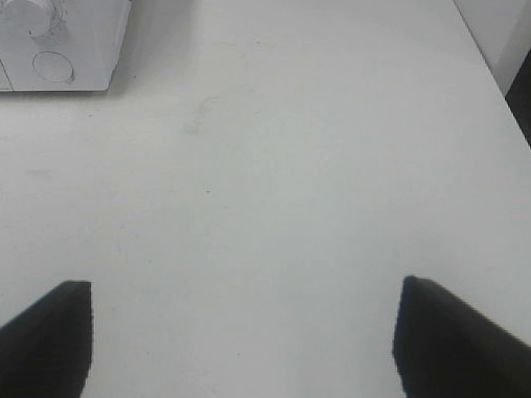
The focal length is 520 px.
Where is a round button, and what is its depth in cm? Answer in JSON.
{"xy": [52, 66], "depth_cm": 49.4}
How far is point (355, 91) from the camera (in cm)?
54.6
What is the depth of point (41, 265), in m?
0.408
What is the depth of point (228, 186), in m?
0.460
